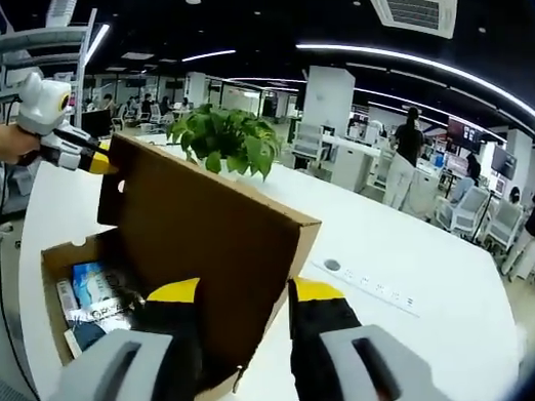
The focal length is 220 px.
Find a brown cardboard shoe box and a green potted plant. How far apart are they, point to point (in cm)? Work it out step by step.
Brown cardboard shoe box: pixel (189, 223), depth ≈ 18.2 cm
Green potted plant: pixel (235, 138), depth ≈ 62.2 cm
Difference in the image plane ≈ 17.1 cm
Depth difference = 62.2 - 18.2 = 44.0 cm
Total distance = √(difference in the image plane² + depth difference²) = √(17.1² + 44.0²) = 47.2 cm
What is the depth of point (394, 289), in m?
0.350
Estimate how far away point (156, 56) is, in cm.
513.7
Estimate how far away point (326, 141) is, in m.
3.121
